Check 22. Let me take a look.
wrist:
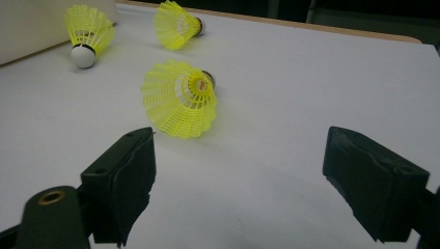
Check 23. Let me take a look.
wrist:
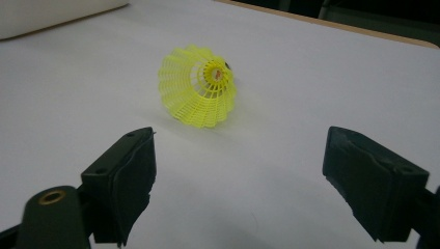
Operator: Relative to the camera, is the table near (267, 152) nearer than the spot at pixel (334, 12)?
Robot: yes
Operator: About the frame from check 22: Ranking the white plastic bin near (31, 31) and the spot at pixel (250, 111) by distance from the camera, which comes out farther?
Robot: The white plastic bin near (31, 31) is further.
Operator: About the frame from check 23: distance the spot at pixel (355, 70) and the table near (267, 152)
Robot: roughly 18.8 centimetres
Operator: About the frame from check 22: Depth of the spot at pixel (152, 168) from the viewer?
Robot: 8.9 centimetres or so.
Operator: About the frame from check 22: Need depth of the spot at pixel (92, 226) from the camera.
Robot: I'd estimate 6.3 centimetres.
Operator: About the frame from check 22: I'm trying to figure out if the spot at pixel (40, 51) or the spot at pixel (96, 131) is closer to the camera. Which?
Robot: The spot at pixel (96, 131) is the nearer one.
